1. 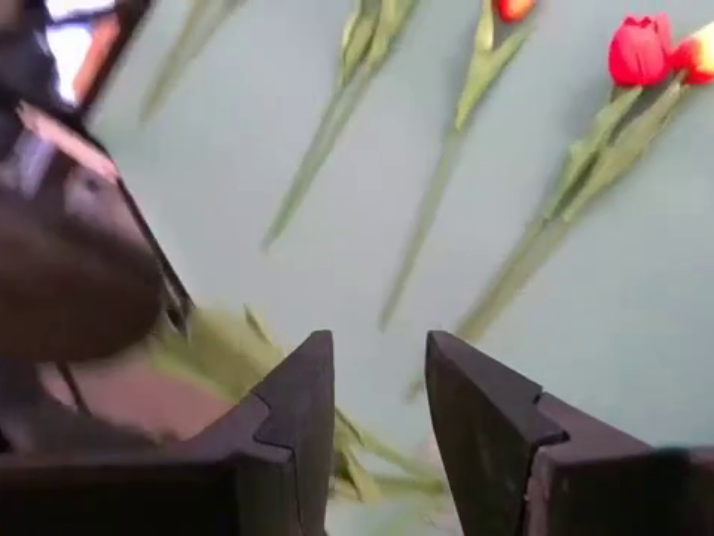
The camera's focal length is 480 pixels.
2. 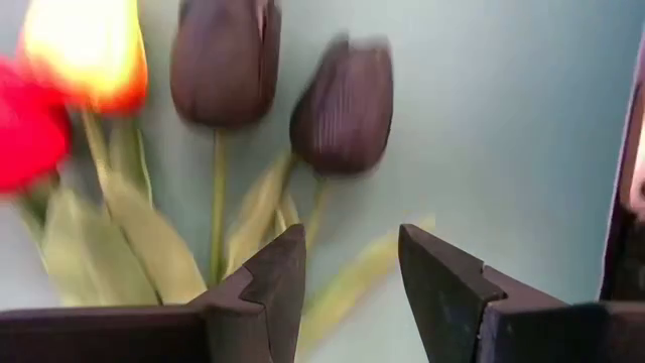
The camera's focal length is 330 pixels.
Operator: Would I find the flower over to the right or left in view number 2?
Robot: Left.
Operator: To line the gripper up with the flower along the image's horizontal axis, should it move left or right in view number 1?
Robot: Right.
